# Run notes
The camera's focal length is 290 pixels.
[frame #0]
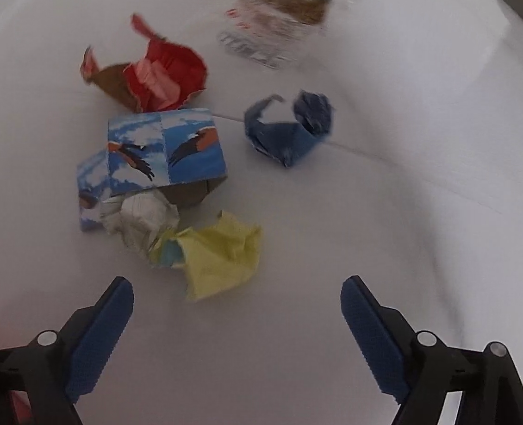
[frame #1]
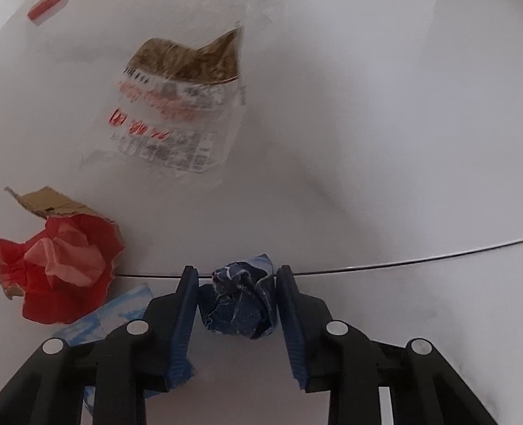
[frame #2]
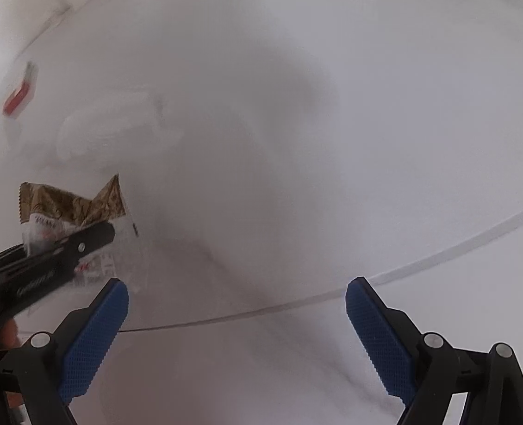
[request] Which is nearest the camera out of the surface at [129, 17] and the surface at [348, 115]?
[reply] the surface at [348, 115]
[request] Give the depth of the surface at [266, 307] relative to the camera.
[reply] 19.2 cm
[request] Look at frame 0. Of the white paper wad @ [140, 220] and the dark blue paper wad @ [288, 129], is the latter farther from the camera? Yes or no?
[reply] yes
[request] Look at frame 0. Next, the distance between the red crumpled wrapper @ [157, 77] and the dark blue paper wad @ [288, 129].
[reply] 10.1 cm
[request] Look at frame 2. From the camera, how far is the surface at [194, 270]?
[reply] 21.3 cm
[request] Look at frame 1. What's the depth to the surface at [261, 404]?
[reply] 12.1 cm
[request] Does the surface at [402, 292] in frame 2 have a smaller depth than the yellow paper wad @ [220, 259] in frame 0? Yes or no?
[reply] no
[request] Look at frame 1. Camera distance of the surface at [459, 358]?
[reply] 11.0 cm
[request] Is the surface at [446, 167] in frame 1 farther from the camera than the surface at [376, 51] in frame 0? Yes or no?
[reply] no
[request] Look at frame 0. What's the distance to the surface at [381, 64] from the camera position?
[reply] 21.9 cm
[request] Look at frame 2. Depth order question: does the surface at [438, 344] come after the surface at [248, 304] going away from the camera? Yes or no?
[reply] no
